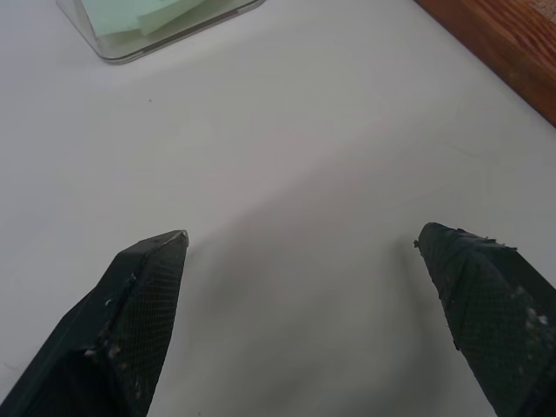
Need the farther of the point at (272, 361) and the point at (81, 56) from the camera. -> point at (81, 56)
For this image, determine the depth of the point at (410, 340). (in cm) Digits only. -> 10.0
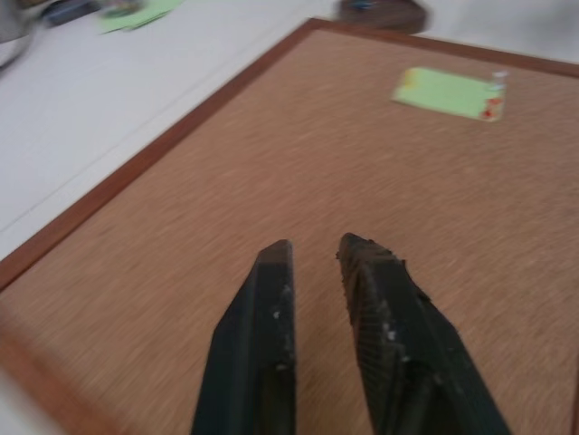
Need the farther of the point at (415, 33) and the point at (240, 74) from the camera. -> point at (415, 33)
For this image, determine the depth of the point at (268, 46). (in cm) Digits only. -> 37.2
